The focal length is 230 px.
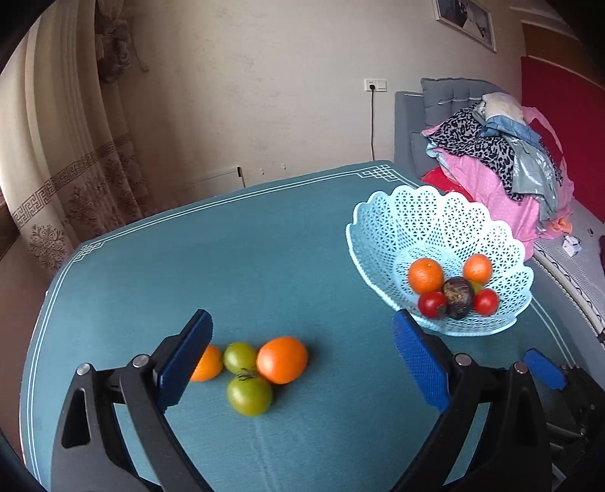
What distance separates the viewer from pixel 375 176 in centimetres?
44.0

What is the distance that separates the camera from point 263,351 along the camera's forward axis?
0.168 meters

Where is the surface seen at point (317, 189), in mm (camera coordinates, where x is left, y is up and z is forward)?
(-33, 110, 419)

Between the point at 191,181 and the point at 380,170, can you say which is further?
the point at 191,181

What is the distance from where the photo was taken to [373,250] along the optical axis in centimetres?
25.4

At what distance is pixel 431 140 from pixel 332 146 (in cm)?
66.3

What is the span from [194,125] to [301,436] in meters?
1.387

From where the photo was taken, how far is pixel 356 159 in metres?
1.520

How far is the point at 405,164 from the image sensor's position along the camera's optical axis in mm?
1478

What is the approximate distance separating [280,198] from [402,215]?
0.215 m

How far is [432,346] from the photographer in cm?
7.5

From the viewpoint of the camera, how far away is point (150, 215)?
1.173 meters

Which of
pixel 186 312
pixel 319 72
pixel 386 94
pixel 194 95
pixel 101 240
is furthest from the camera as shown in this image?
pixel 386 94

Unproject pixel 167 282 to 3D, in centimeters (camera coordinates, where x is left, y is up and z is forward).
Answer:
(17.4, -4.3, 27.0)

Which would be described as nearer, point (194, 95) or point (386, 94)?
point (194, 95)

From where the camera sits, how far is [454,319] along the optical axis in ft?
0.591

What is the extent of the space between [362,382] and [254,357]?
9.2 centimetres
